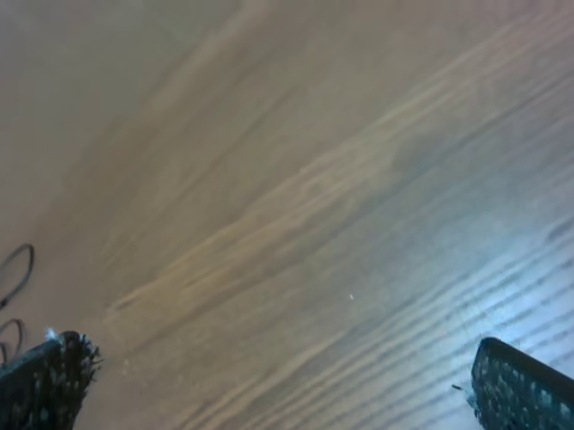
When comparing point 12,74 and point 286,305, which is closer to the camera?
point 286,305

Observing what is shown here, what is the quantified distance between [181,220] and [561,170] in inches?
15.26

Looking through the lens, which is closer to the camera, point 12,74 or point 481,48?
point 481,48

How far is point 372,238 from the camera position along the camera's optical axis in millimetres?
312

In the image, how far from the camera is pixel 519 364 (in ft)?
0.256

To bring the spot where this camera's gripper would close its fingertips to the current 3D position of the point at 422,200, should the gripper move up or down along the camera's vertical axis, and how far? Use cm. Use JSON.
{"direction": "up", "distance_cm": 4.6}

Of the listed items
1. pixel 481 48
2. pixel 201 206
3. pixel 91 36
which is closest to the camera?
pixel 481 48

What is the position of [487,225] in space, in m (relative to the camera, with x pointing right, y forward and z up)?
(0.137, 0.263, -0.007)

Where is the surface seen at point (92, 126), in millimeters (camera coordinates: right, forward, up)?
(-356, 708, 164)

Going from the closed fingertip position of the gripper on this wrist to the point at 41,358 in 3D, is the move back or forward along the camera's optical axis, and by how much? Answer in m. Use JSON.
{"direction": "back", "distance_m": 0.017}

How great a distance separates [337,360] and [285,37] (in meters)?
0.404

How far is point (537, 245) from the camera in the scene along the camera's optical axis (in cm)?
24.0

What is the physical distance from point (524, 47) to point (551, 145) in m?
0.093

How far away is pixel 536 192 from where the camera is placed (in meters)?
0.253

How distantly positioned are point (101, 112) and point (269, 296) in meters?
0.535

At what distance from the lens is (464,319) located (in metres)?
0.249

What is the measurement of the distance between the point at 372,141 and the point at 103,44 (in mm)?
491

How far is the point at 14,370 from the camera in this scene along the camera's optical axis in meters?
0.072

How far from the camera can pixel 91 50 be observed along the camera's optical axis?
608mm

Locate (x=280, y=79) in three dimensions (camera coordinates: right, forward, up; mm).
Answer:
(-8, 471, 165)

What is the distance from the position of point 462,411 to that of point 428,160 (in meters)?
0.179

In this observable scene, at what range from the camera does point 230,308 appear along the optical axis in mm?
374

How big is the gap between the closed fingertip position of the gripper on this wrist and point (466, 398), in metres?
0.190

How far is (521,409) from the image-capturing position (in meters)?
0.078

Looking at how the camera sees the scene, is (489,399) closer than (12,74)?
Yes

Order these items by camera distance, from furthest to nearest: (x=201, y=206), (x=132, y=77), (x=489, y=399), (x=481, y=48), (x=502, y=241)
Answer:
(x=132, y=77) > (x=201, y=206) > (x=481, y=48) > (x=502, y=241) > (x=489, y=399)

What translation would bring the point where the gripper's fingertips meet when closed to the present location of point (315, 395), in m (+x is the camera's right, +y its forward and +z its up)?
(0.021, 0.193, -0.100)
